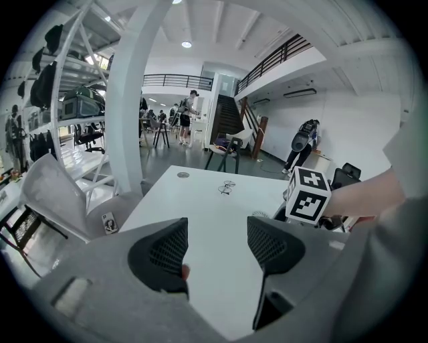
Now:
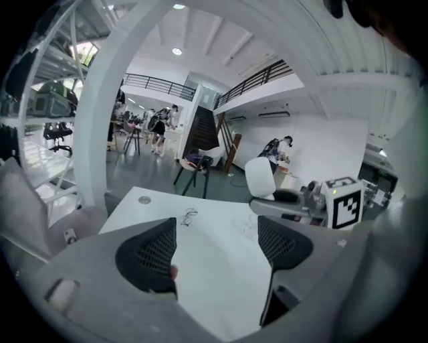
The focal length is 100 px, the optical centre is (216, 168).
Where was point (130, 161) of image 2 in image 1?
[161, 154]
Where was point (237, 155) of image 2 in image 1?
[264, 139]
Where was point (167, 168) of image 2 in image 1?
[196, 157]
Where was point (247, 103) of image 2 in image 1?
[268, 84]
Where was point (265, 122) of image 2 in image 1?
[291, 103]
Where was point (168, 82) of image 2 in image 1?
[185, 76]
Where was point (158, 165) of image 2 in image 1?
[187, 155]
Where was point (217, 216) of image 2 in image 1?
[254, 189]
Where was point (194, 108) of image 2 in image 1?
[215, 97]
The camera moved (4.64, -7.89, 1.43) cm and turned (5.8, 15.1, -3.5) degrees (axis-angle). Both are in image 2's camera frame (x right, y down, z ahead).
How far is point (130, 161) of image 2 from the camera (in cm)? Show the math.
In image 1: (161, 154)
Lens distortion: too large to triangulate
Depth ≈ 168.1 cm
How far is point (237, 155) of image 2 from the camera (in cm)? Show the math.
In image 1: (264, 139)
Lens distortion: small
Corrected for the turn = (264, 139) rotated by (-5.8, -15.1, 3.5) degrees = (235, 154)
Shift in x = 235 - 237 = -2 px, too small to triangulate
Depth ≈ 505.3 cm
